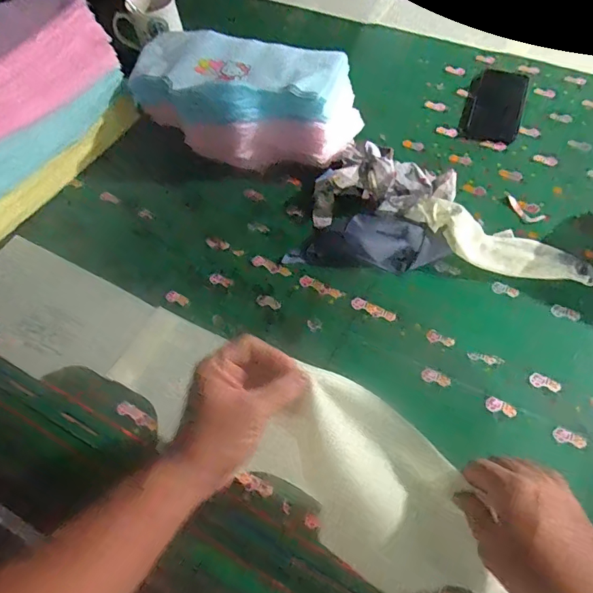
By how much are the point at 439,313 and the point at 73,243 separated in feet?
1.776

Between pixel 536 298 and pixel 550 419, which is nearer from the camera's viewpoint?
pixel 550 419

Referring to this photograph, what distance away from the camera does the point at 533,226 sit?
63.3 cm

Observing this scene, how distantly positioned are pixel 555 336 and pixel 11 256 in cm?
76.5

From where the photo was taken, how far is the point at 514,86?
2.533 feet

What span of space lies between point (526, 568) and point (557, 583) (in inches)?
0.91

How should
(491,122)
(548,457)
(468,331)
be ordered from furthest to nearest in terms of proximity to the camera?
(491,122), (468,331), (548,457)

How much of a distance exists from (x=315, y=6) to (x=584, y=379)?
88.0 centimetres

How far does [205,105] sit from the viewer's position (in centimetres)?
66.5

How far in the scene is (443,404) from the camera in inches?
20.79

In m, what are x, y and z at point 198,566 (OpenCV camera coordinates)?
(-0.101, 0.278, 0.465)

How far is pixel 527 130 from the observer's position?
0.719 meters

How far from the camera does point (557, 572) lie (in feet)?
1.055

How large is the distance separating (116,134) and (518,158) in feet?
2.183

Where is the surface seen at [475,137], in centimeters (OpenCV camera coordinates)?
(28.7, -25.5, 72.3)

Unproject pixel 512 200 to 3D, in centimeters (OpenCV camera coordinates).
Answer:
(31.3, -14.0, 65.4)

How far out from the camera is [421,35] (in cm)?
88.2

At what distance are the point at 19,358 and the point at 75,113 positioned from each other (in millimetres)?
391

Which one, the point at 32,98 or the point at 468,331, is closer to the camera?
the point at 468,331

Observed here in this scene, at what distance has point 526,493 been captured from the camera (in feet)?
1.149

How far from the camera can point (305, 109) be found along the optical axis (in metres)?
0.654

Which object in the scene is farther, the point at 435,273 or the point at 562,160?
the point at 562,160

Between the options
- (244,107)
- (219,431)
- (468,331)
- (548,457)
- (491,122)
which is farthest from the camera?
(491,122)
